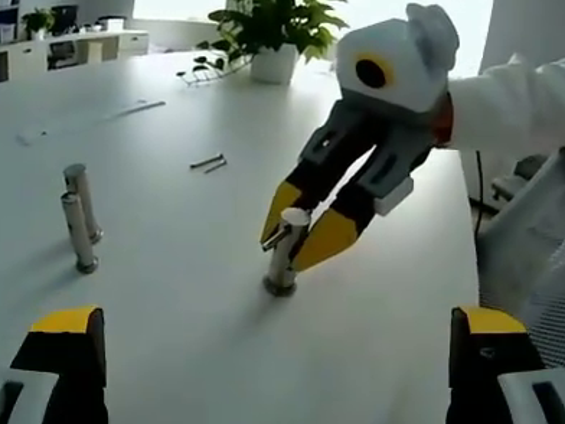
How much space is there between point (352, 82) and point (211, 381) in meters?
0.21

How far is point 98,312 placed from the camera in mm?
98

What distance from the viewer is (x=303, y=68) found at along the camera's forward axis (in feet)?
4.21

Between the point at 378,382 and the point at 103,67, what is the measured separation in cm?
106.9

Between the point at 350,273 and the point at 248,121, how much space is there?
36.2 cm

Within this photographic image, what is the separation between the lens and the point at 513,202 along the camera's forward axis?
29.1cm

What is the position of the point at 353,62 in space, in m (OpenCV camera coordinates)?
(0.048, -0.097, 0.179)

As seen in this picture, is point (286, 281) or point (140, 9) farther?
point (140, 9)

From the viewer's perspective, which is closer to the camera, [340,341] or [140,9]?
[340,341]

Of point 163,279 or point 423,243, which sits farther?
point 423,243

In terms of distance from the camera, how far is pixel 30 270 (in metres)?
0.17

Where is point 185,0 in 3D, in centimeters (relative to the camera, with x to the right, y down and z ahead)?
(-113.6, -244.0, 279.2)

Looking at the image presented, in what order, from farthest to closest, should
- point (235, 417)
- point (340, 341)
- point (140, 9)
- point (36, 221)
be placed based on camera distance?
point (140, 9), point (36, 221), point (340, 341), point (235, 417)

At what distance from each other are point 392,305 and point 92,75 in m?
0.90

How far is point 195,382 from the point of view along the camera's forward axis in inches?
5.93

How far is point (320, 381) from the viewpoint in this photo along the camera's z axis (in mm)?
166

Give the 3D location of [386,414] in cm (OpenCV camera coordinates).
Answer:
(6.4, 12.6, 14.9)

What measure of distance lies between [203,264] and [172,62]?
3.156 feet

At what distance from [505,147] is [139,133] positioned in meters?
0.46

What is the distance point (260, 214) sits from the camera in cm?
29.9

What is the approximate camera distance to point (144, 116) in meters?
0.47

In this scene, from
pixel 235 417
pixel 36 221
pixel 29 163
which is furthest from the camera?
pixel 29 163

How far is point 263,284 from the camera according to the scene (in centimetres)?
22.5
